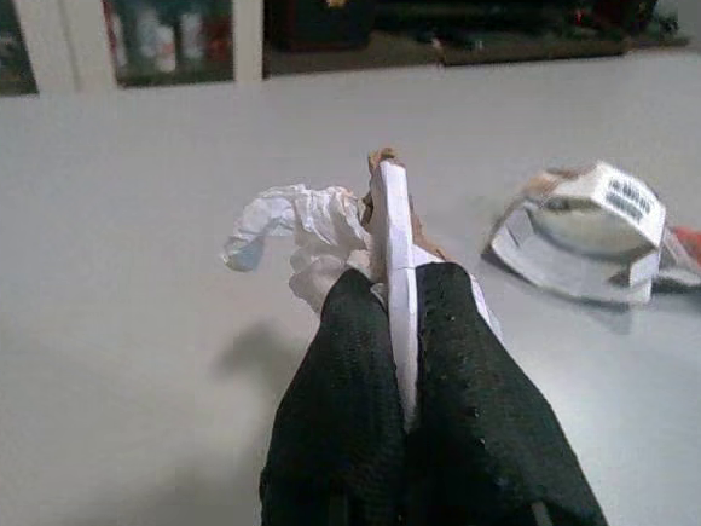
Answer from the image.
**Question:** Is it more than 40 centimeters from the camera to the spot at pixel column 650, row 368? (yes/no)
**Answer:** No

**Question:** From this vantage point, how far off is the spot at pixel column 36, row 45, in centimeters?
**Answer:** Around 76.6 centimeters

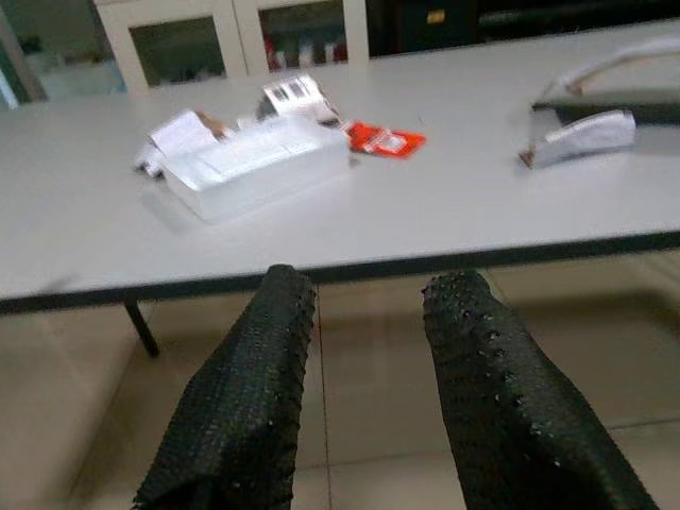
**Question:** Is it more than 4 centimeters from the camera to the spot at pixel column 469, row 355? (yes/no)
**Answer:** Yes

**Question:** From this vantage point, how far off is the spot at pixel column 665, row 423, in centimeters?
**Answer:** Around 88.8 centimeters

